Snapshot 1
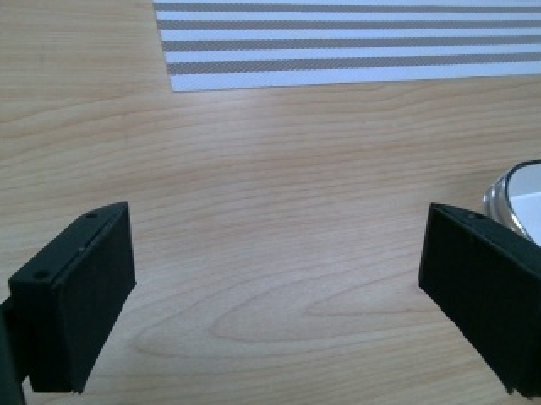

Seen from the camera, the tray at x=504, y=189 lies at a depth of 17.2 centimetres.
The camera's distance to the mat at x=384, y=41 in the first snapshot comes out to 27.9 centimetres.
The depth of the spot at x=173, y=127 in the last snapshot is 19.0 centimetres.
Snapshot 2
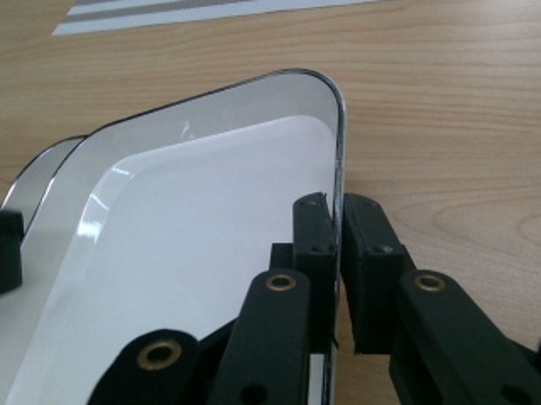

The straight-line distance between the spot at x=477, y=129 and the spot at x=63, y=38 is 33.4 centimetres.
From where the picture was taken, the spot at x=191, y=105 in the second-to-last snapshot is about 20.1 centimetres away.
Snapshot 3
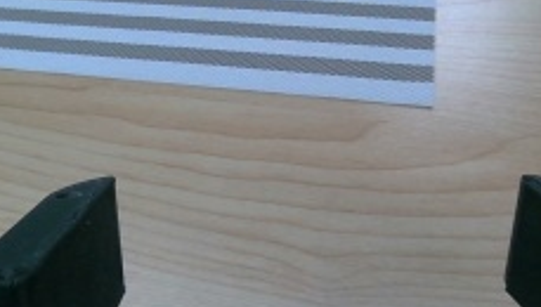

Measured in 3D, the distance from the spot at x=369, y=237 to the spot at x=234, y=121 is 7.8 centimetres.
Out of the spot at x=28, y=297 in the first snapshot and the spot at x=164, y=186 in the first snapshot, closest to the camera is the spot at x=28, y=297 in the first snapshot.
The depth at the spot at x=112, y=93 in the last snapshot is 23.8 centimetres.
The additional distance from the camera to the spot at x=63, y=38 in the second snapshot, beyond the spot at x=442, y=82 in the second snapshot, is 15.8 centimetres.
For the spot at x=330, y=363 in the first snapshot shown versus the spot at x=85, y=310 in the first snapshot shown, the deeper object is the spot at x=330, y=363 in the first snapshot shown.
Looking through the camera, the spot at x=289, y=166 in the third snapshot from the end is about 19.0 centimetres away.
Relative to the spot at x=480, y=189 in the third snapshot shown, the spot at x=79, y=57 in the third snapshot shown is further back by 6.9 centimetres.
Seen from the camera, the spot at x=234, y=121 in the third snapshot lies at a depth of 22.0 centimetres.
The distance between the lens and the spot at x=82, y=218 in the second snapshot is 19.9 centimetres.
